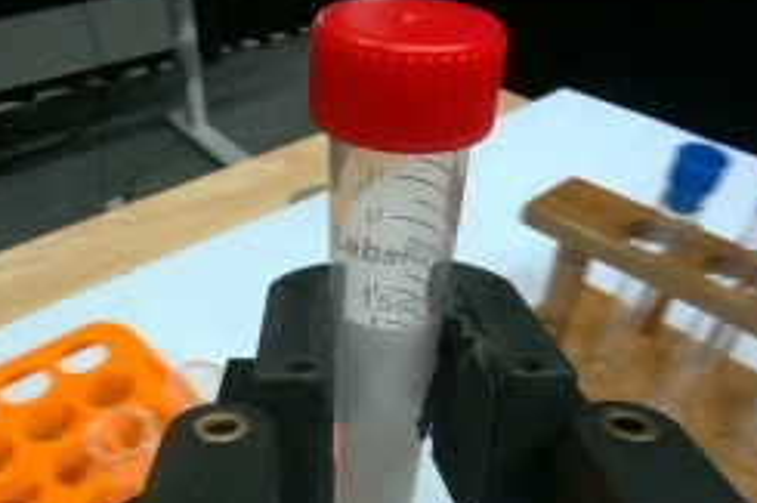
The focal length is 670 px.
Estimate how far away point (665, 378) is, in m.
0.264
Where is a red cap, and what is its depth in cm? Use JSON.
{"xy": [406, 75], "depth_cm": 6.5}
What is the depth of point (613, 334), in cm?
27.7
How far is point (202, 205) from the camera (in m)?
0.460
